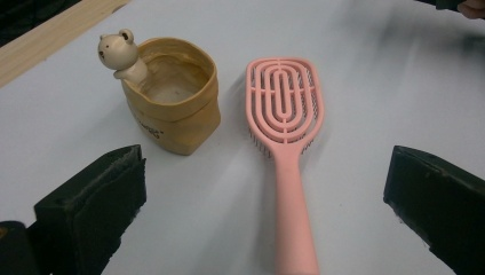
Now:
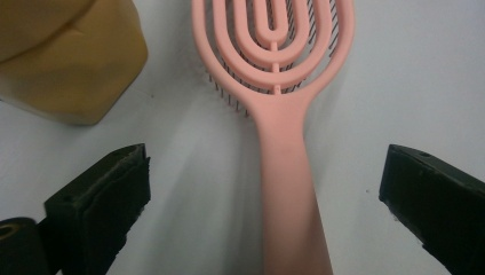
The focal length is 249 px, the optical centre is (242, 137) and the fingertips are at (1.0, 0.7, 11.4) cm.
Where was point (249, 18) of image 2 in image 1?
[273, 108]
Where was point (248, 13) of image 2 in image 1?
[272, 105]
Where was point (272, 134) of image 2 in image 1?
[281, 162]
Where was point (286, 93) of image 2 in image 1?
[290, 143]
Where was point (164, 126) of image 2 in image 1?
[223, 160]
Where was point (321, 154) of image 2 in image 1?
[312, 182]
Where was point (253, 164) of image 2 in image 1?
[271, 184]
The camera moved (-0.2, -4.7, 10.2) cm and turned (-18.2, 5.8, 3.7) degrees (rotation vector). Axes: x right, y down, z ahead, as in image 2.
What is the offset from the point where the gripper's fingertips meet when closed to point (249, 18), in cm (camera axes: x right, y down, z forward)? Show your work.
In image 1: (273, 108)
Lens distortion: small
Corrected for the turn = (273, 108) rotated by (18.2, -5.8, -3.7) degrees = (244, 21)
Parallax in x = 244 - 249 = -5 px, too small to triangulate
Depth ≈ 11.9 cm
Right of the camera = (x - centre x) × depth / focal length = (249 - 242) × 11.9 / 249 = 0.3 cm
Down from the camera = (y - centre y) × depth / focal length = (18 - 137) × 11.9 / 249 = -5.7 cm
From the fingertips = (right, down, depth) - fingertips = (0.3, -5.7, 11.9) - (1.0, 0.7, 11.4) = (-0.7, -6.4, 0.5) cm
Would closing now pinch that exact spot? no
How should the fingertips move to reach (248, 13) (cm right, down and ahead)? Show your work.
In image 1: (272, 105)
Lens distortion: small
Corrected for the turn = (272, 105) rotated by (18.2, -5.8, -3.7) degrees = (243, 17)
Parallax in x = 243 - 248 = -5 px, too small to triangulate
Depth ≈ 11.9 cm
Right of the camera = (x - centre x) × depth / focal length = (248 - 242) × 11.9 / 249 = 0.3 cm
Down from the camera = (y - centre y) × depth / focal length = (13 - 137) × 11.9 / 249 = -5.9 cm
From the fingertips = (right, down, depth) - fingertips = (0.3, -5.9, 11.9) - (1.0, 0.7, 11.4) = (-0.7, -6.6, 0.5) cm
Would closing now pinch that exact spot? no
